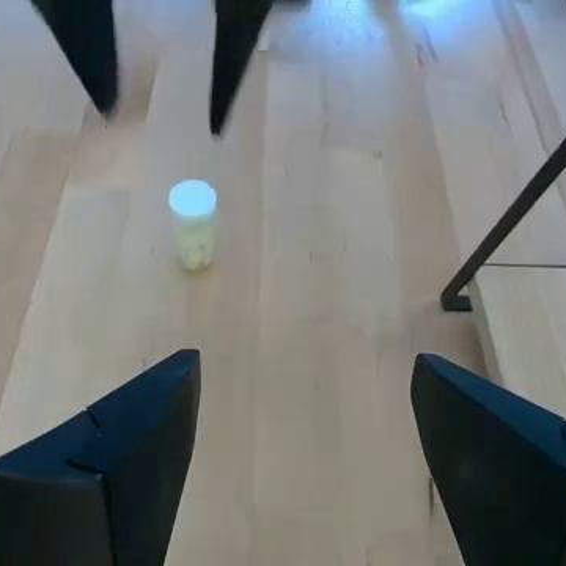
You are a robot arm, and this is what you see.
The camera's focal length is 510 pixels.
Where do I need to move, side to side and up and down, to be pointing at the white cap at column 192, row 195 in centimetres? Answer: 5.0 centimeters to the left / 0.6 centimeters up.
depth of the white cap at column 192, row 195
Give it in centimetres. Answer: 28.9 centimeters.
